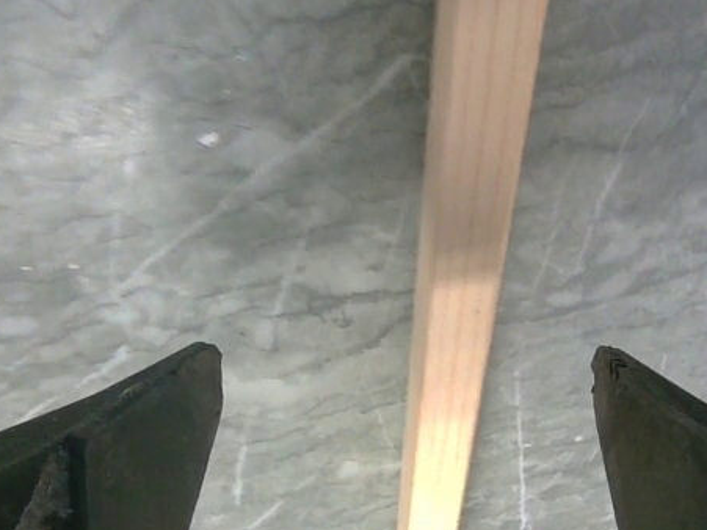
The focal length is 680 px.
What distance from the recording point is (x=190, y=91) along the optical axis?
0.145 meters

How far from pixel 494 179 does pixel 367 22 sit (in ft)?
0.134

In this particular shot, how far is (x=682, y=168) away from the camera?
0.160m

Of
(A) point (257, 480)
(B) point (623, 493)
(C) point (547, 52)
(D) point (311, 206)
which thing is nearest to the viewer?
(B) point (623, 493)

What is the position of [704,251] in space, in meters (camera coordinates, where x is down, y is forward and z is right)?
(-0.004, 0.176, 0.096)

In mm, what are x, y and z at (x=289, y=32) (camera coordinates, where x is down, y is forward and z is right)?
(-46, 138, -12)

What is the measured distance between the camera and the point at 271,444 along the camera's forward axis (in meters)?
0.213

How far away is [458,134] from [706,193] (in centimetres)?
7.5

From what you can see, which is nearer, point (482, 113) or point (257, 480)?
point (482, 113)

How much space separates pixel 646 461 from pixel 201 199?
0.109 meters

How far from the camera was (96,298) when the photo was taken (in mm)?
176

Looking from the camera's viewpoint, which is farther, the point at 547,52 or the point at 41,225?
the point at 41,225

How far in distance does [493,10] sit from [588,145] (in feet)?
0.155

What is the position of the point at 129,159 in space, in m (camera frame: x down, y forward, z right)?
(-0.023, 0.154, -0.048)

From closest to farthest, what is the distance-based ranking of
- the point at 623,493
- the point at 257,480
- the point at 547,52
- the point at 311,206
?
the point at 623,493 < the point at 547,52 < the point at 311,206 < the point at 257,480

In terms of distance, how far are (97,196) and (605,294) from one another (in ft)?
0.430

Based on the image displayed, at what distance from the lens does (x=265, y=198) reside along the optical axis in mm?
161

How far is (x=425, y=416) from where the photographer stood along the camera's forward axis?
0.560 ft

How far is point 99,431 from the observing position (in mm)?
99

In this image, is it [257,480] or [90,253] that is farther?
[257,480]

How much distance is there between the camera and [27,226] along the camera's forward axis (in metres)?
0.163

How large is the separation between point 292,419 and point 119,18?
121 millimetres

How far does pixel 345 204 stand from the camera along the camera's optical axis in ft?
0.535
